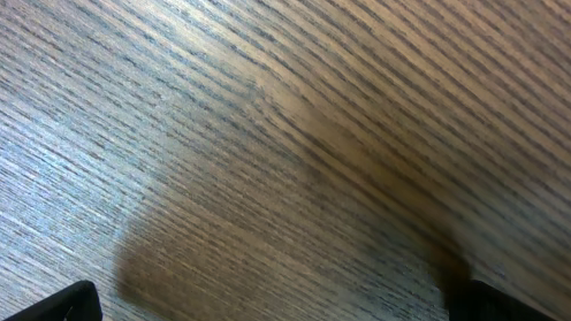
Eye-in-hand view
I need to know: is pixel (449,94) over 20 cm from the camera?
Nope.
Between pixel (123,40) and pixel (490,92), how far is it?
8.7 cm.
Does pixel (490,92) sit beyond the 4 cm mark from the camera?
Yep.
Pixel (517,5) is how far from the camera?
8.3 cm.
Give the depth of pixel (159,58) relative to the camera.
8.9 cm.
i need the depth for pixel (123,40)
8.8 cm.
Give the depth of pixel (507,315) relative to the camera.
7.7 cm.
